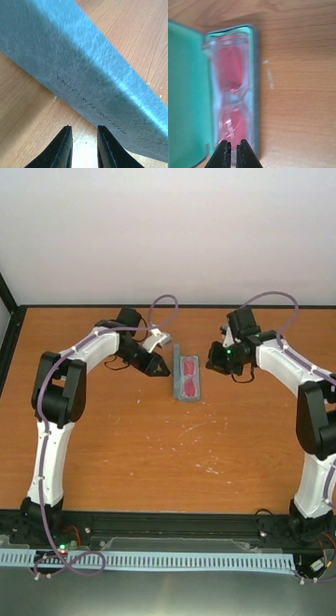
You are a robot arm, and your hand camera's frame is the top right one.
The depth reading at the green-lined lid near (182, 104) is 170 mm.
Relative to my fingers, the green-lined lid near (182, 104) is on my left.
